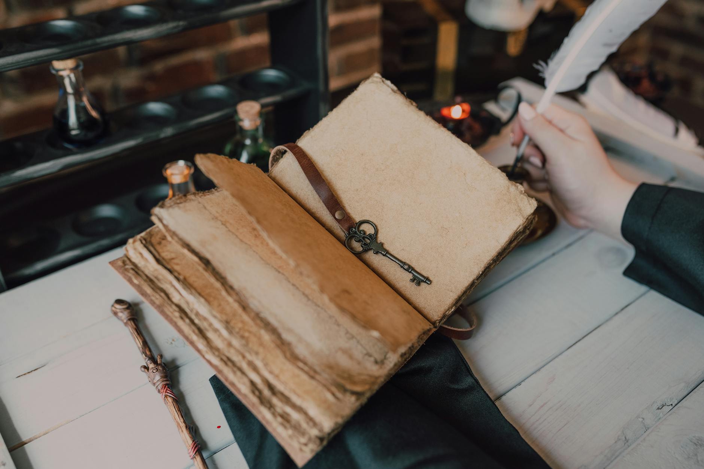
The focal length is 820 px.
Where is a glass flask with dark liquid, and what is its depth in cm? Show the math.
Pixel: (76, 107)
Endpoints: (64, 60), (87, 146)
Apparent size = sqrt((87 - 64)^2 + (146 - 60)^2) = 89 px
True size: about 8.3 cm
Depth = focal length * true size / apparent size = 820 * 8.3 / 89 = 76.5 cm
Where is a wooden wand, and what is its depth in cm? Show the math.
Pixel: (160, 380)
Endpoints: (119, 299), (203, 468)
Apparent size = sqrt((203 - 119)^2 + (468 - 299)^2) = 189 px
True size: about 14.7 cm
Depth = focal length * true size / apparent size = 820 * 14.7 / 189 = 63.8 cm
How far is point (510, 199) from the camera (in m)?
0.633
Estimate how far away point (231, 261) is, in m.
0.590
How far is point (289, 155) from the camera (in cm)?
66.6
